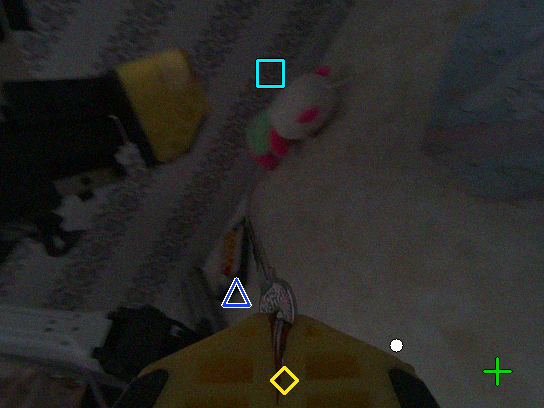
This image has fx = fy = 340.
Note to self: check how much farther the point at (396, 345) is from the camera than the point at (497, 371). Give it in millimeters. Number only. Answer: 62
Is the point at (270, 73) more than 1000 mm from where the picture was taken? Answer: no
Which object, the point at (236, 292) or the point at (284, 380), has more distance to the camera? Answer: point at (236, 292)
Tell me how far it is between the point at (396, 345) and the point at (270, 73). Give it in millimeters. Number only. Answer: 650
